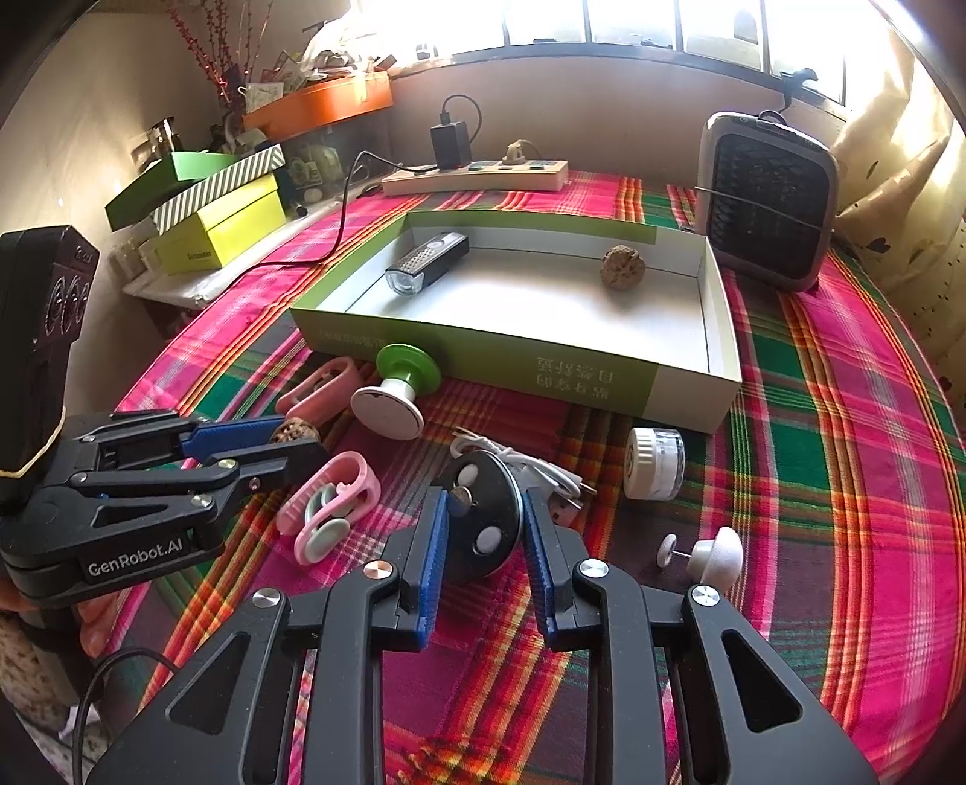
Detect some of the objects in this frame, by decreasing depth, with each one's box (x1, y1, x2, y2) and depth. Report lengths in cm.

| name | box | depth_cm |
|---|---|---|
| power strip | [382, 160, 569, 196] | 37.8 |
| yellow box | [150, 174, 286, 274] | 37.6 |
| black remote control | [385, 232, 470, 296] | 23.2 |
| green and white box | [291, 209, 741, 433] | 22.0 |
| pink plastic clip | [275, 357, 365, 428] | 17.1 |
| green and white knob | [351, 344, 441, 440] | 15.1 |
| pink plastic clip | [275, 452, 381, 566] | 13.5 |
| white coiled cable | [450, 426, 596, 508] | 13.5 |
| white knob | [656, 527, 743, 592] | 9.2 |

